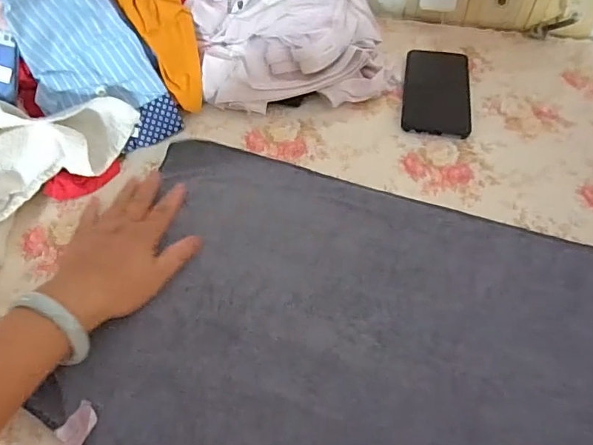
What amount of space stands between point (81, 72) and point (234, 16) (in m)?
0.200

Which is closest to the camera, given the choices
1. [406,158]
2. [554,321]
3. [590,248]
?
[554,321]

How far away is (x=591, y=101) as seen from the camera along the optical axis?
0.622 m

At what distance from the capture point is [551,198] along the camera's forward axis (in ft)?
1.708

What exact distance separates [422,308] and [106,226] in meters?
0.303

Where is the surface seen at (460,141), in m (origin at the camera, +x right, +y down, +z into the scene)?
(0.186, -0.095, 0.572)

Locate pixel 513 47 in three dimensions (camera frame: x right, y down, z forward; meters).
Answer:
(0.298, -0.245, 0.691)

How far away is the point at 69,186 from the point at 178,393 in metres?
0.263

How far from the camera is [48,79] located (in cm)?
51.5

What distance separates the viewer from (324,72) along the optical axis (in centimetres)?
59.7

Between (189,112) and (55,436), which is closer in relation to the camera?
(55,436)

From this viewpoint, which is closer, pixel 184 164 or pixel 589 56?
pixel 184 164

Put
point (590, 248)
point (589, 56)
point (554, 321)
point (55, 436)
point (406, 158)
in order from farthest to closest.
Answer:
1. point (589, 56)
2. point (406, 158)
3. point (590, 248)
4. point (554, 321)
5. point (55, 436)

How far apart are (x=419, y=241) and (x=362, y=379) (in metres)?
0.150

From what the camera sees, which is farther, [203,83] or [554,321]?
[203,83]

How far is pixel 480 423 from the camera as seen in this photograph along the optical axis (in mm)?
386

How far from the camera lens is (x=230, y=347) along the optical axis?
41.6cm

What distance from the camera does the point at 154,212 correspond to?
18.91 inches

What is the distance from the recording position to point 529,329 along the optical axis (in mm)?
433

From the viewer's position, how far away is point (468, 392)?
0.401 meters

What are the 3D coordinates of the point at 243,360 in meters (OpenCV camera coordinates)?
(-0.047, 0.116, 0.408)

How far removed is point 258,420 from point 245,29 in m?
0.450

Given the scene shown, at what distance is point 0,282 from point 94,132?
0.193 meters
